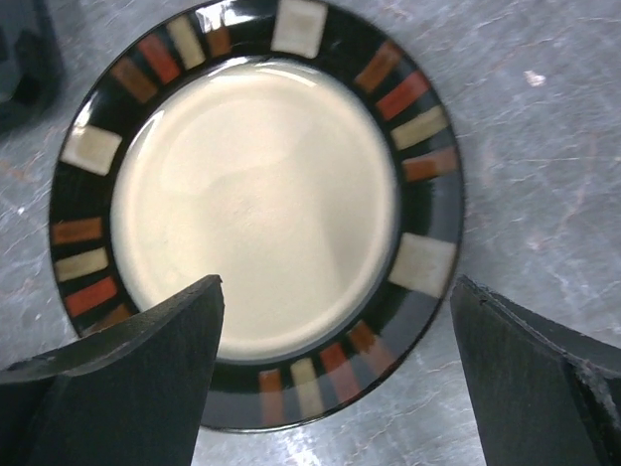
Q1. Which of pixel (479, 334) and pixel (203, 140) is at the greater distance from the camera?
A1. Pixel (203, 140)

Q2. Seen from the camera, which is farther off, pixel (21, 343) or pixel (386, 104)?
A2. Pixel (21, 343)

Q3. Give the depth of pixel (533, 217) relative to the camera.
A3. 20.5cm

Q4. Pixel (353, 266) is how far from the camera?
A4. 21.7cm

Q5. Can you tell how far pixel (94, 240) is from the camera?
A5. 24.8cm

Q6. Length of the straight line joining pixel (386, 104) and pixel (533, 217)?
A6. 9.2cm

